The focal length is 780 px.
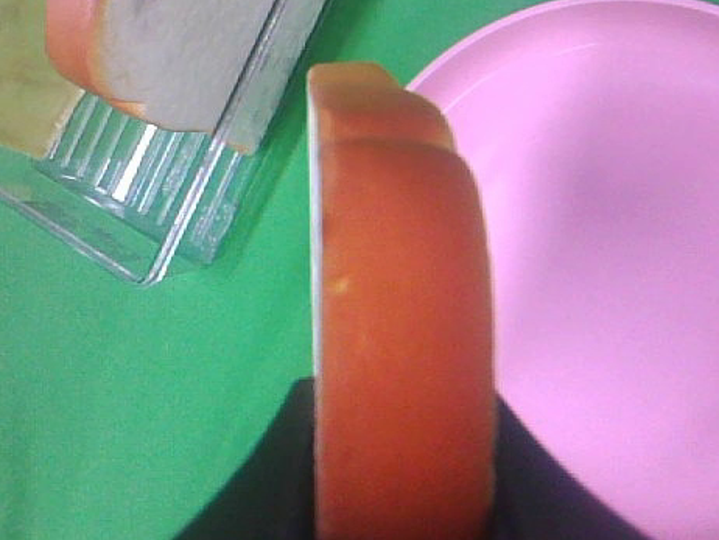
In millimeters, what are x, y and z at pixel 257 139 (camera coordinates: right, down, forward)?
(-47, -60, 354)

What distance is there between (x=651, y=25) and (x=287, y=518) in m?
0.264

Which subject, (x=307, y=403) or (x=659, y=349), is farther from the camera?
(x=659, y=349)

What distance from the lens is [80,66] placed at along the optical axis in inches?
9.78

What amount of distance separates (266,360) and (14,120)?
17.1 centimetres

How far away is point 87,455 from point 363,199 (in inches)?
14.11

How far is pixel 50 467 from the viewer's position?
1.321ft

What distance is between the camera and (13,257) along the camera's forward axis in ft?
1.355

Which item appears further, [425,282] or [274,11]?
[274,11]

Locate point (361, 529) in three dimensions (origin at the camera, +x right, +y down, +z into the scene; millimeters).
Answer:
(0, 25, 76)

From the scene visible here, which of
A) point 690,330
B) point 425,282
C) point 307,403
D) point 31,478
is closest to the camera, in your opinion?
point 425,282

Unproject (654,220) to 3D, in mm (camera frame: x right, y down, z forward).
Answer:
(111, -19, 291)

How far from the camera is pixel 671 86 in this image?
0.961ft

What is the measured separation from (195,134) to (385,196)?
1.035ft

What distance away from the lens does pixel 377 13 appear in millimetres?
345

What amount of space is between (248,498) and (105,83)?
0.667 feet

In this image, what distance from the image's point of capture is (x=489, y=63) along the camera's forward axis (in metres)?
0.309

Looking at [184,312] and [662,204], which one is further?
[184,312]

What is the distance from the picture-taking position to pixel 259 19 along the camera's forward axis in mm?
302

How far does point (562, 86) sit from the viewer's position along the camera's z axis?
0.306 meters

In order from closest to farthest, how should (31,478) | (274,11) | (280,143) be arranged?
(274,11)
(280,143)
(31,478)

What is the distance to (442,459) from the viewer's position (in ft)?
0.249

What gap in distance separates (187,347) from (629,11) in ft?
0.800
